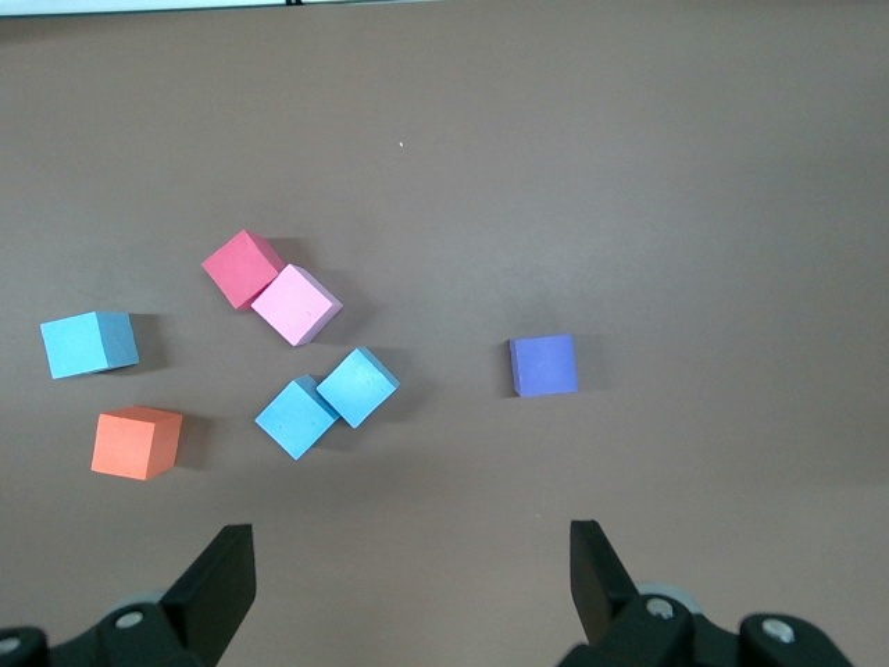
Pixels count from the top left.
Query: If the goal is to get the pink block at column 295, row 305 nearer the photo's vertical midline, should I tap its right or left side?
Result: left
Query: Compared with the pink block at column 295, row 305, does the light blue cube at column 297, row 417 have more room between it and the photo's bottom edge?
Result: no
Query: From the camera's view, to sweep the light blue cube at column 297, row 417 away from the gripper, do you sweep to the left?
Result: yes
